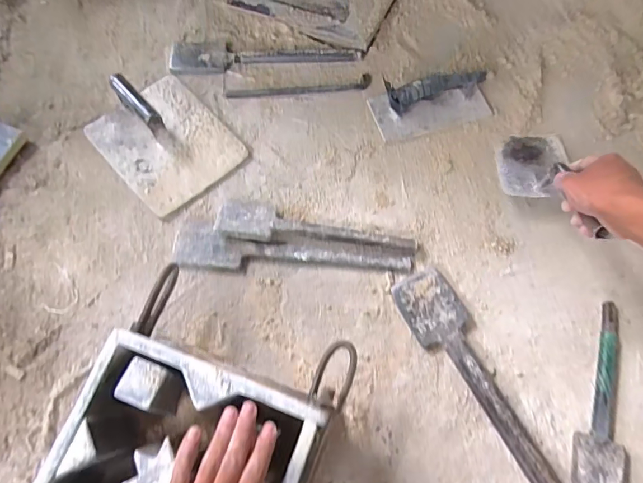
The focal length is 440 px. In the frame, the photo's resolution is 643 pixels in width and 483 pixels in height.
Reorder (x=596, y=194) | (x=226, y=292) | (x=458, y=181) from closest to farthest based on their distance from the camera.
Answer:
1. (x=596, y=194)
2. (x=226, y=292)
3. (x=458, y=181)

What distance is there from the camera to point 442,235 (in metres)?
0.62

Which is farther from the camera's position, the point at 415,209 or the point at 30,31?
the point at 30,31

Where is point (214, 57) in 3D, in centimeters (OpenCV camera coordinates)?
(-17.6, -30.1, 72.2)

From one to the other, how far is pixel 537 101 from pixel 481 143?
118mm

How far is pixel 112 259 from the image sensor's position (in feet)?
2.01

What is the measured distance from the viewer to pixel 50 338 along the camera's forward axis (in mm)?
577

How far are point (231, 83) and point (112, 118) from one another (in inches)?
7.60

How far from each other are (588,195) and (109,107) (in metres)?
0.68

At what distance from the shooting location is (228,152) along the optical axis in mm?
667

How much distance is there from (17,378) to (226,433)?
334mm

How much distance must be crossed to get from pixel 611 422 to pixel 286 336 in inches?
16.19

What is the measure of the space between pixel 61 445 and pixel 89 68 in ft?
1.92

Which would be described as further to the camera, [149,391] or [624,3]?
[624,3]

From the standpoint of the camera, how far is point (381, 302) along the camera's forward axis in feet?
1.93

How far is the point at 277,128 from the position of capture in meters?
0.69

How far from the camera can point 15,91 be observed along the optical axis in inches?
27.94

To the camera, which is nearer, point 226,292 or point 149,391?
point 149,391

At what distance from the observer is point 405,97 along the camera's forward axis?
0.64 m

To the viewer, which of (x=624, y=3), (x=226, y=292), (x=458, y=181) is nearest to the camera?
(x=226, y=292)

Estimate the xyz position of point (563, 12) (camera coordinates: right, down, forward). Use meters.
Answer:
(0.425, -0.402, 0.756)

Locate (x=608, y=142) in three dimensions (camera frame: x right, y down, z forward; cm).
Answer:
(44.4, -15.3, 66.7)

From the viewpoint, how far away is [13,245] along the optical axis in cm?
61.9
